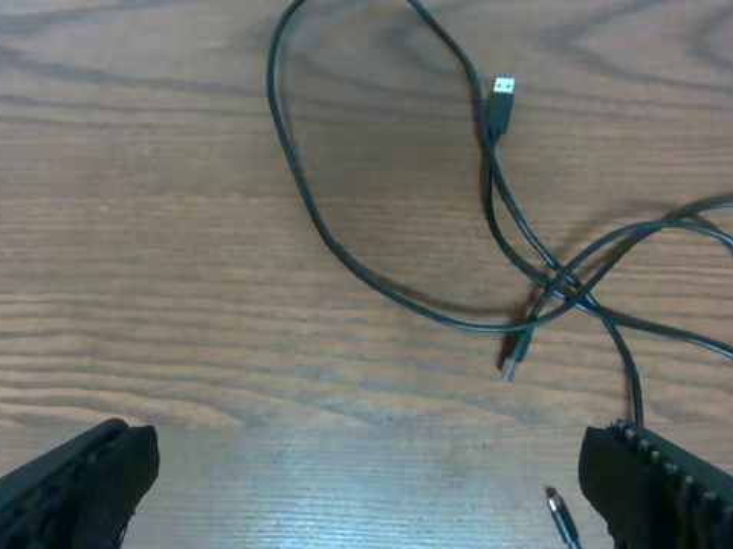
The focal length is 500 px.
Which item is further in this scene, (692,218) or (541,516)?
(692,218)

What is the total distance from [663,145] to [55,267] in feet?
1.310

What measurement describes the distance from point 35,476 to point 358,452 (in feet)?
0.783

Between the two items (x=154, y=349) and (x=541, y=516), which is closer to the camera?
(x=541, y=516)

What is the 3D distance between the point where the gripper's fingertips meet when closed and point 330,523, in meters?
0.221

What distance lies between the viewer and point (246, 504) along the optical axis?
0.289 metres

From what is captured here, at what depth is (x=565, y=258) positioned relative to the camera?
1.008 feet

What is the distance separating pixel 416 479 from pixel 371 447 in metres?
0.031

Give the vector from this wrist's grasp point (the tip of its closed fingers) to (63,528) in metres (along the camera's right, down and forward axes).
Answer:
(-0.042, 0.001, -0.027)

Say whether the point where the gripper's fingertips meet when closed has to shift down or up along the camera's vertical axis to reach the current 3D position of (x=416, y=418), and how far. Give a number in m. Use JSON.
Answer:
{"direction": "down", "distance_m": 0.052}

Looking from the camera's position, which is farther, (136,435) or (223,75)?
(223,75)

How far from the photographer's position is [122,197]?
1.065ft

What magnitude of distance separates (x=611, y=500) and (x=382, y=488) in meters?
0.223

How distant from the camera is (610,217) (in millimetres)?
310

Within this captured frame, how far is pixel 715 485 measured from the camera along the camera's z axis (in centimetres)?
6.8

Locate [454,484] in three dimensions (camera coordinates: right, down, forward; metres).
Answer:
(0.051, 0.122, 0.287)

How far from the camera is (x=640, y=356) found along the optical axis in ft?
0.968

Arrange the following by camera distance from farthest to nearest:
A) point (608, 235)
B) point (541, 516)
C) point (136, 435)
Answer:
1. point (608, 235)
2. point (541, 516)
3. point (136, 435)

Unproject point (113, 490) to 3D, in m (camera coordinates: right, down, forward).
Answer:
(-0.041, 0.035, 0.081)

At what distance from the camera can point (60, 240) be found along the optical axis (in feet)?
1.054

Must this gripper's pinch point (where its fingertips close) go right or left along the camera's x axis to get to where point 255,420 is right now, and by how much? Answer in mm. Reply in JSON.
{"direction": "left", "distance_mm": 66}

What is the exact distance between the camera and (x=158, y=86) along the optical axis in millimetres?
337

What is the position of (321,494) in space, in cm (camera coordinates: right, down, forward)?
(-2.6, 12.9, 28.8)

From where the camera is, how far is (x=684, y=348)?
29.5cm

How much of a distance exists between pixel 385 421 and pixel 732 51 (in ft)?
1.095

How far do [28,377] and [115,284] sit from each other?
77 millimetres

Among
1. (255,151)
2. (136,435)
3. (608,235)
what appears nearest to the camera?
(136,435)
